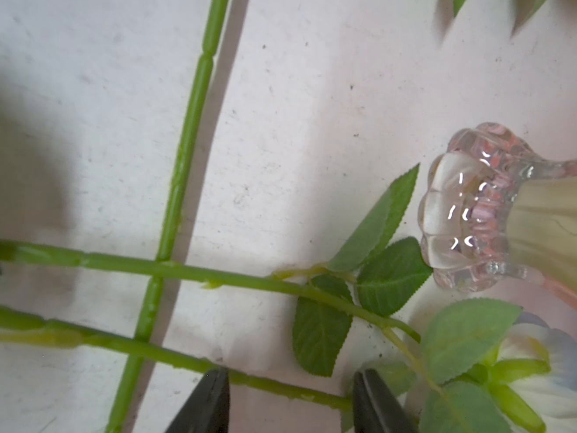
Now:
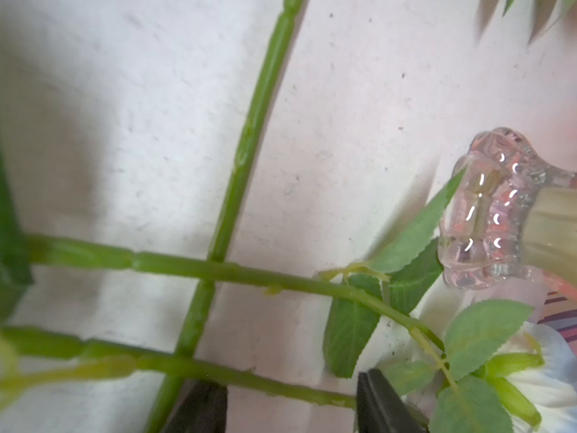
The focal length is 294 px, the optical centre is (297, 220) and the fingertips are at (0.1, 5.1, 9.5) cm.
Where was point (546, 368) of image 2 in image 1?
[555, 376]
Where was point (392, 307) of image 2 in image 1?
[360, 307]
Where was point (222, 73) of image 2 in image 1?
[164, 108]
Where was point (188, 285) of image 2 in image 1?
[143, 281]
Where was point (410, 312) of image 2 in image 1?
[392, 313]
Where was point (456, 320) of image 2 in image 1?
[434, 320]
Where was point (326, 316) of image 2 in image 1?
[293, 314]
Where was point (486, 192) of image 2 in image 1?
[468, 190]
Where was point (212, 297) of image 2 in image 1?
[170, 293]
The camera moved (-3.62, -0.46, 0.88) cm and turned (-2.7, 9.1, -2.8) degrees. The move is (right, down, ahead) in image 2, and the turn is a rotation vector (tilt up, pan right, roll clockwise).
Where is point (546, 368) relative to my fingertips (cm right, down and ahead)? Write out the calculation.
In image 1: (555, 376)
Lens distortion: small
With the camera's turn undone = (555, 376) rotated by (2.7, -9.1, 2.8) degrees = (471, 353)
Parallax in x = 471 - 546 = -75 px
Pixels from centre = 471 - 297 = 174 px
Depth = (focal length · move right - pixels from centre · move ahead) / parallax = (294 · (-3.62) - 174 · 0.88) / (-75) = (-1064.28 - 153.12) / (-75) = -1217.4 / (-75) = 16.2 cm
Right of the camera ≈ 13.8 cm
Down from the camera ≈ 7.6 cm
From the fingertips = (right, down, depth) - fingertips = (13.8, 7.6, 16.2) - (0.1, 5.1, 9.5) = (13.7, 2.5, 6.7) cm
Between the fingers? no
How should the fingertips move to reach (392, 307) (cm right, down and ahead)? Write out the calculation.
In image 1: (360, 307)
Lens distortion: small
With the camera's turn undone = (360, 307) rotated by (2.7, -9.1, 2.8) degrees = (308, 292)
Parallax in x = 308 - 392 = -84 px
Pixels from centre = 308 - 297 = 11 px
Depth = (focal length · move right - pixels from centre · move ahead) / parallax = (294 · (-3.62) - 11 · 0.88) / (-84) = (-1064.28 - 9.68) / (-84) = -1073.96 / (-84) = 12.8 cm
Right of the camera ≈ 4.1 cm
Down from the camera ≈ 3.5 cm
From the fingertips = (right, down, depth) - fingertips = (4.1, 3.5, 12.8) - (0.1, 5.1, 9.5) = (4.0, -1.6, 3.3) cm
Between the fingers? no
